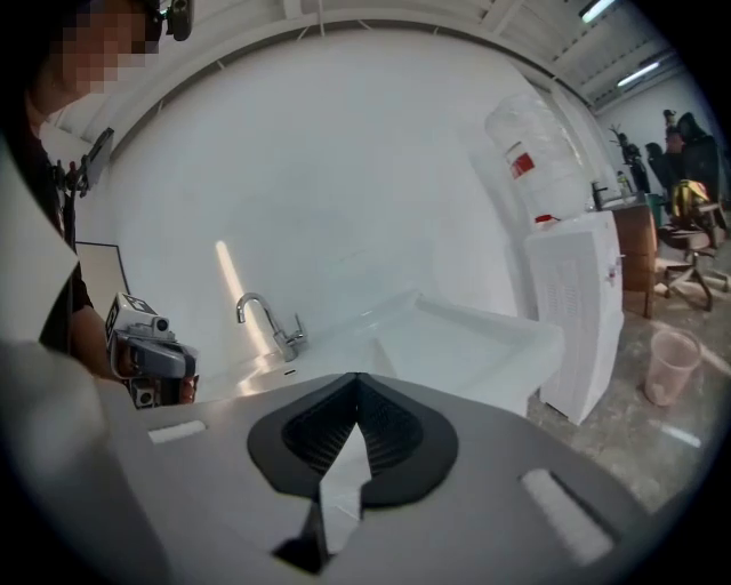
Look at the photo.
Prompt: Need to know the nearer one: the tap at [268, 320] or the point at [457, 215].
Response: tap at [268, 320]

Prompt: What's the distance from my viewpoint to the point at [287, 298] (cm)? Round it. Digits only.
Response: 61

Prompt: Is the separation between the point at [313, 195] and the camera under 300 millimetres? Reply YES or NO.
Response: NO.

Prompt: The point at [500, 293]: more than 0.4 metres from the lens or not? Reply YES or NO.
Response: YES.

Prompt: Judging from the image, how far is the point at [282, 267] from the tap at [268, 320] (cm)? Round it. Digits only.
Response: 20

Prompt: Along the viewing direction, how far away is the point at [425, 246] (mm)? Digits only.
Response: 640

